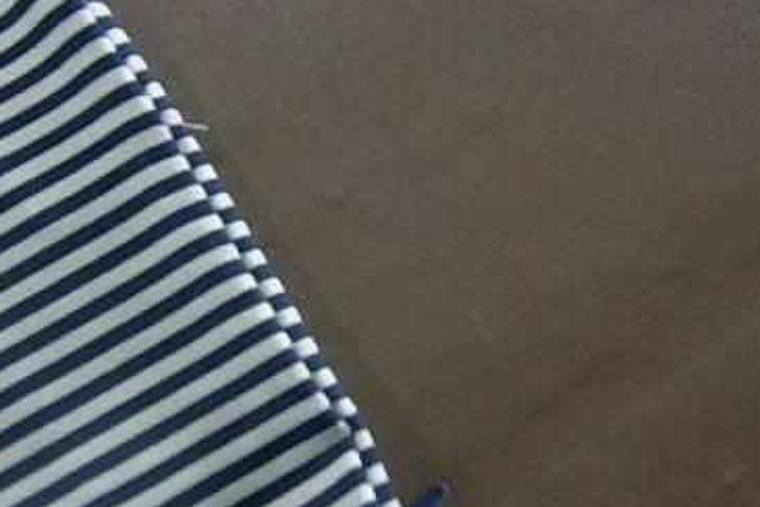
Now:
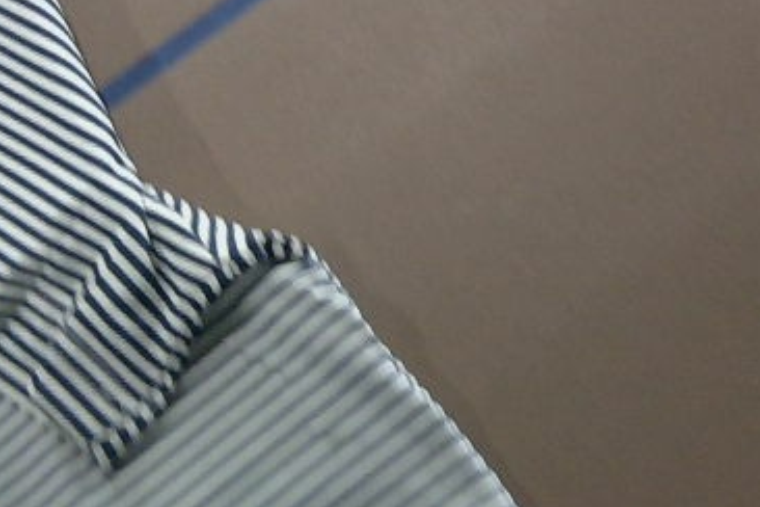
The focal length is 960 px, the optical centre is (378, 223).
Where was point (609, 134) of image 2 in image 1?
out of view
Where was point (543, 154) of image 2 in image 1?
out of view
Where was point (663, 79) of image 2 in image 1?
out of view
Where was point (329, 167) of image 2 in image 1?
out of view
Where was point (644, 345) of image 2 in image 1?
out of view
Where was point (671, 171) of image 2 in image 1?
out of view
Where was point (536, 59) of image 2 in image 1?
out of view
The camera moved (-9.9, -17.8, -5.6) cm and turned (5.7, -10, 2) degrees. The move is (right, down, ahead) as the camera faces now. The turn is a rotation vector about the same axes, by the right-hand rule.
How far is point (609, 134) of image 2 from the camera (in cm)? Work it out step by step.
In image 1: out of view, so can't triangulate
Estimated depth ~ 31.1 cm
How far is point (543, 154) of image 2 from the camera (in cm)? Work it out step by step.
In image 1: out of view, so can't triangulate
Estimated depth ~ 31.3 cm
